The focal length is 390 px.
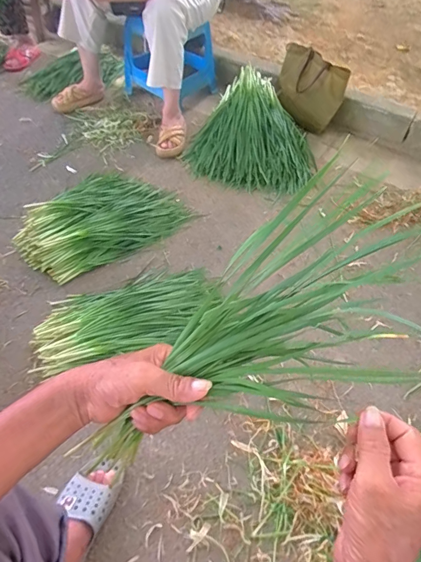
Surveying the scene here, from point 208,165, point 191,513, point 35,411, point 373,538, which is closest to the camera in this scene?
point 373,538

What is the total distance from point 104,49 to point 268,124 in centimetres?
97.0

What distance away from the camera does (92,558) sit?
738 mm

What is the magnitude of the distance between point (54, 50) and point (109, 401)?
81.42 inches

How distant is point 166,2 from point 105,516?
57.06 inches

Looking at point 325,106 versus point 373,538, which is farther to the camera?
point 325,106

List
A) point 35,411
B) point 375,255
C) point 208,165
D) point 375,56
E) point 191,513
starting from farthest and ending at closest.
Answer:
point 375,56 → point 208,165 → point 375,255 → point 191,513 → point 35,411

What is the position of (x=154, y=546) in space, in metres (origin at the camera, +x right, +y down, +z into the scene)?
(-0.109, 0.514, 0.751)

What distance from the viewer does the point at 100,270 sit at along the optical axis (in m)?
1.149

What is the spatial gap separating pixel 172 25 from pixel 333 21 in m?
1.407

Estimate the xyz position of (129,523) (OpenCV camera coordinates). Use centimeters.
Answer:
(-16.0, 48.2, 77.2)

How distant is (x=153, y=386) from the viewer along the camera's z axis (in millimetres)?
348

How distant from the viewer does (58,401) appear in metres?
0.362

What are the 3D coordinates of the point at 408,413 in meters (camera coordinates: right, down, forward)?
(0.467, 0.313, 0.917)

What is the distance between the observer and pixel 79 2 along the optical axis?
1.325 metres

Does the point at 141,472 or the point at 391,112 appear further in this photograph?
the point at 391,112

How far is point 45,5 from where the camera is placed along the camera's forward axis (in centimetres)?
207.1

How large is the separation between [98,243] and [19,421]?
0.862m

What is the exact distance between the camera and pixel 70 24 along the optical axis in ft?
4.605

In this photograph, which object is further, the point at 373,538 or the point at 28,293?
the point at 28,293

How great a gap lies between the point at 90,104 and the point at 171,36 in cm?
52.5

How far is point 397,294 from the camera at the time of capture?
44.73 inches

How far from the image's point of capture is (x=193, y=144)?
4.833ft
